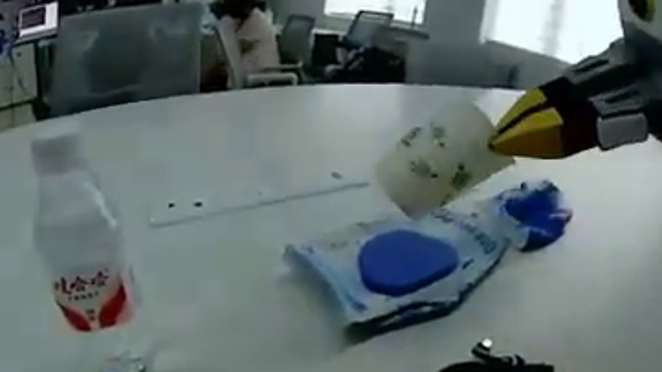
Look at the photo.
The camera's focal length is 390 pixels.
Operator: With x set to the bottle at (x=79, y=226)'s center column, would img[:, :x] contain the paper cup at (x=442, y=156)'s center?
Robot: no
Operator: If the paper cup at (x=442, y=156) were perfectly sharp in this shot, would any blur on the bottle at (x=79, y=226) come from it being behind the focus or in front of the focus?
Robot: in front of the focus
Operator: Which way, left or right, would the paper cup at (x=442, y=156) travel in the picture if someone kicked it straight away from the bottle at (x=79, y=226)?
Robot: right
